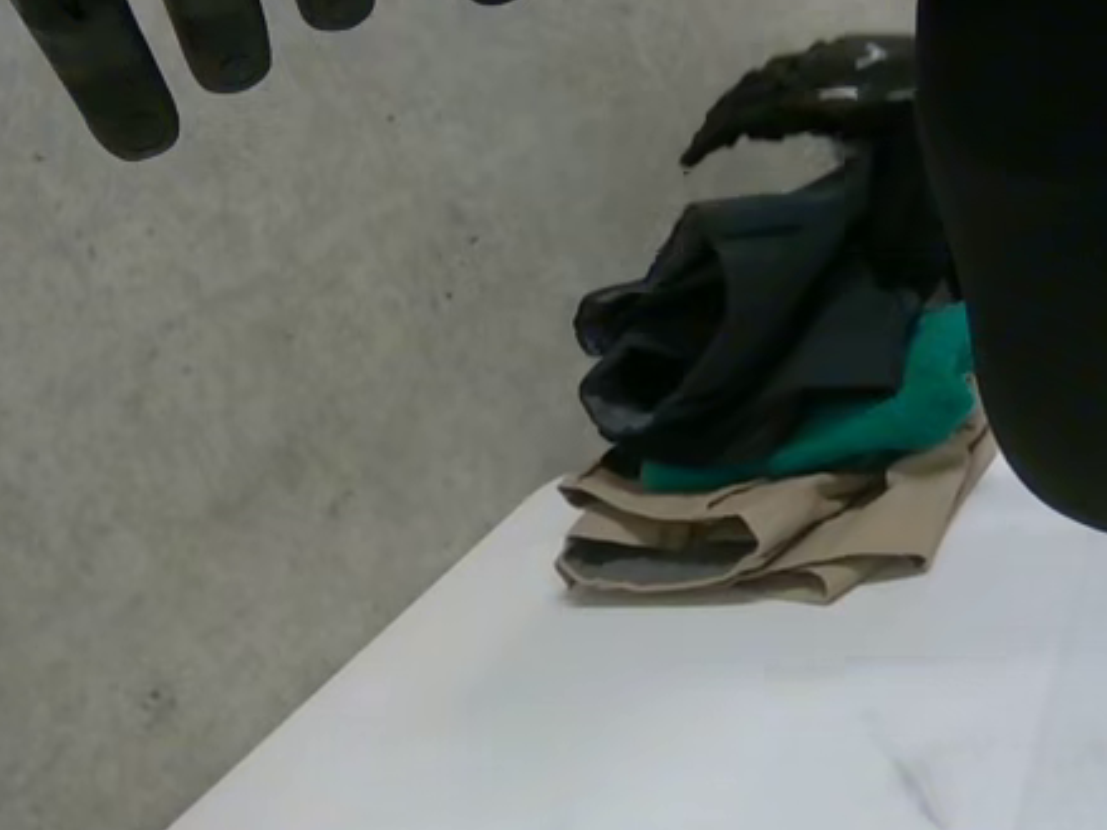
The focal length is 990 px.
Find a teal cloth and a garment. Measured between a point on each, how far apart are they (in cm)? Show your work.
Teal cloth: pixel (856, 435), depth: about 55.7 cm
Garment: pixel (815, 536), depth: about 53.7 cm
Offset across the image: about 6.1 cm
Depth offset = 55.7 - 53.7 = 2.0 cm
Total distance = sqrt(offset across the image^2 + depth offset^2) = sqrt(6.1^2 + 2.0^2) = 6.4 cm
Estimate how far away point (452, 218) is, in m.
0.990
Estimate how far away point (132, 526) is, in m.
0.694
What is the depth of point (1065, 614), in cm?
41.2
